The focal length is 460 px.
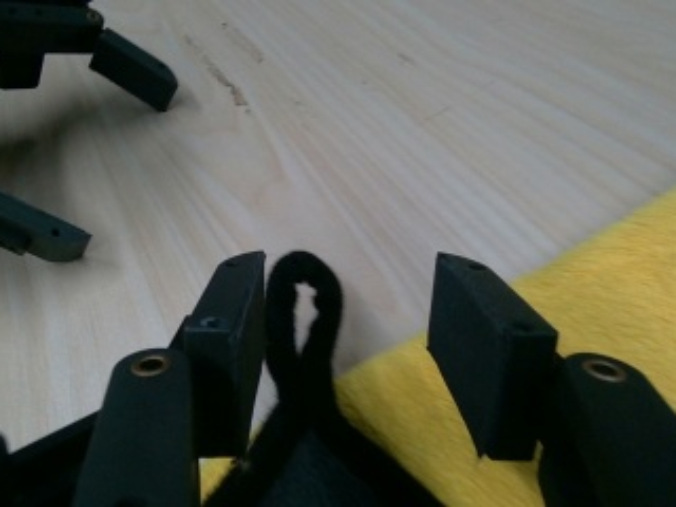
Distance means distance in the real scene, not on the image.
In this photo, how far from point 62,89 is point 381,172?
0.209 metres

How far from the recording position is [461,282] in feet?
0.289

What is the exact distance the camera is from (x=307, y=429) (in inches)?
4.53

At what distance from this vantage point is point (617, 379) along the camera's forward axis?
0.222ft

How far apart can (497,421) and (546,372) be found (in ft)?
0.036

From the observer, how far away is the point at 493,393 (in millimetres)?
75

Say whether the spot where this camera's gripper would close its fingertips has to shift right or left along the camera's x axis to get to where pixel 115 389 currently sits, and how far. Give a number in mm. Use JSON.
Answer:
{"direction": "left", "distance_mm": 31}

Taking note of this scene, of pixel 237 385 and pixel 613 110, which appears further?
pixel 613 110

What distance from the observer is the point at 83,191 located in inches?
8.21

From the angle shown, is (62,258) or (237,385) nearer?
(237,385)

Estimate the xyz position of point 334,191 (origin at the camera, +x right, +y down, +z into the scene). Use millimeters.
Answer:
(-2, -25, 188)

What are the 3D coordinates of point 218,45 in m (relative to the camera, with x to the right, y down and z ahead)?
(-0.071, -0.124, 0.267)

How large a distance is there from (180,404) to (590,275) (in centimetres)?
12.1

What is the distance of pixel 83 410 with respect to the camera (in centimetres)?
14.5

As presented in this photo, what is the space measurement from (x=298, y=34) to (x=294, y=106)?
0.215 feet

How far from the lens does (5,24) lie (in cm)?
18.0

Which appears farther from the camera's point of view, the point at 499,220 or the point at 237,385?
the point at 499,220

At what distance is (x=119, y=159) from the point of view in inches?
8.60

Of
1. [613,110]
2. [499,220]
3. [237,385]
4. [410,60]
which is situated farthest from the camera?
[410,60]

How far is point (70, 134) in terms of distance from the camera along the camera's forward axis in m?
0.237

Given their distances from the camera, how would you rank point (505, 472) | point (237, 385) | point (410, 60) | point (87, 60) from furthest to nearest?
point (87, 60) → point (410, 60) → point (505, 472) → point (237, 385)

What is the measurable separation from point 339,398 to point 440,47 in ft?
0.618

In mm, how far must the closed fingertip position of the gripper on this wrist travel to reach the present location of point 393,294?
48

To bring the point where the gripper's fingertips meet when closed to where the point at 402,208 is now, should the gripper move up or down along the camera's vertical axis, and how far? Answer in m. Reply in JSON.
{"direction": "up", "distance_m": 0.024}

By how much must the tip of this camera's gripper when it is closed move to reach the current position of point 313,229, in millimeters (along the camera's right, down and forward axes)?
(-10, -16, 65)

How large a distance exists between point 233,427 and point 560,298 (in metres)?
0.101

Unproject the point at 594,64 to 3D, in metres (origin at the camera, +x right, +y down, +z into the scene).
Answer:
(0.114, -0.085, 0.213)
